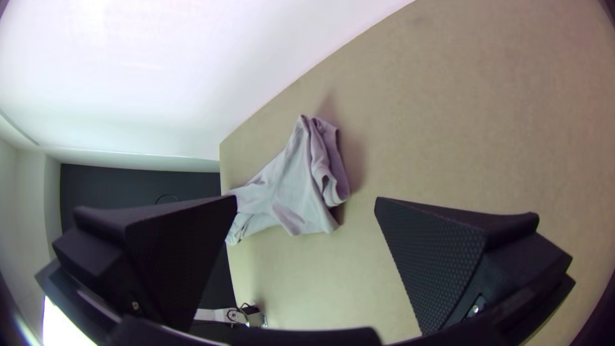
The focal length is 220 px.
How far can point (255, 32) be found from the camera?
35.1cm

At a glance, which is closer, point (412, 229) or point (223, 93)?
point (412, 229)

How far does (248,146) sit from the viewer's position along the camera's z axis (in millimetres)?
664

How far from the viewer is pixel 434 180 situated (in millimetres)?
233

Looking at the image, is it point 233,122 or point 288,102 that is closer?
point 288,102

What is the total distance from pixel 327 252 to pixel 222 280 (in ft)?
5.69

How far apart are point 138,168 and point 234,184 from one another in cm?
124.3

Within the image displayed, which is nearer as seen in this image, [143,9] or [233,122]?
[143,9]

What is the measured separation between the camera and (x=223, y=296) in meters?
1.52

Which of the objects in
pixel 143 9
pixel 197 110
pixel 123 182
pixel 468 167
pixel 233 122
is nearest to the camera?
pixel 468 167

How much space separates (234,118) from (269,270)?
488mm

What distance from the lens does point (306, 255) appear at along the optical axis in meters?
0.41

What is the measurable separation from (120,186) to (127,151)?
69.0 centimetres

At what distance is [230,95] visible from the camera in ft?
1.83

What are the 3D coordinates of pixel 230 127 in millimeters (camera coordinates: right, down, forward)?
(-278, -70, 773)

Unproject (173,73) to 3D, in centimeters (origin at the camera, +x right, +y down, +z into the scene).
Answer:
(-30.3, -16.7, 41.9)

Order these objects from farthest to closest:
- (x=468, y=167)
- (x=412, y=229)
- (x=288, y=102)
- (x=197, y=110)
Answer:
(x=197, y=110), (x=288, y=102), (x=468, y=167), (x=412, y=229)

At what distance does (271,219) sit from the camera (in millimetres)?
520

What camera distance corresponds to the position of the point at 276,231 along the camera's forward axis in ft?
1.67

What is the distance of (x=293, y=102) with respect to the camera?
1.580 ft

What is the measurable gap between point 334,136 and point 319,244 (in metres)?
0.20

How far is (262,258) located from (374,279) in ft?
1.28

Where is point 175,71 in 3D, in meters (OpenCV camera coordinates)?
(-0.295, -0.169, 0.412)
